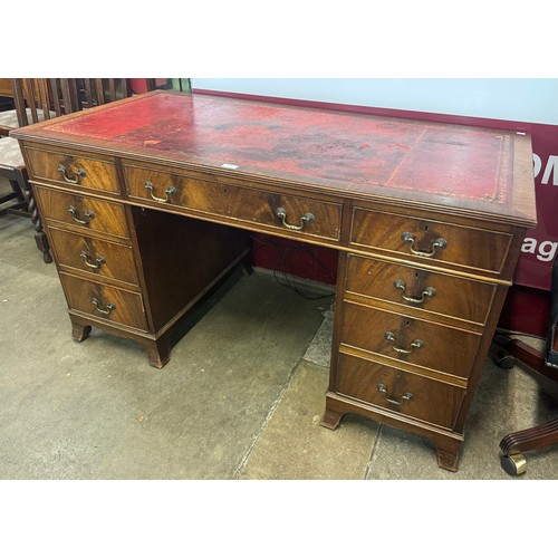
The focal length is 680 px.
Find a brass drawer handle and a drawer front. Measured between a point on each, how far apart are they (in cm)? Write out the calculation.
Brass drawer handle: pixel (417, 252), depth ≈ 171.8 cm
Drawer front: pixel (236, 203), depth ≈ 186.6 cm
Difference in the image plane ≈ 48.8 cm
Depth difference = 186.6 - 171.8 = 14.8 cm
Total distance = √(difference in the image plane² + depth difference²) = √(48.8² + 14.8²) = 51.0 cm
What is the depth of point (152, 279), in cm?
222.7
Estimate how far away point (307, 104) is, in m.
2.388
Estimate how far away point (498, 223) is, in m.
1.603
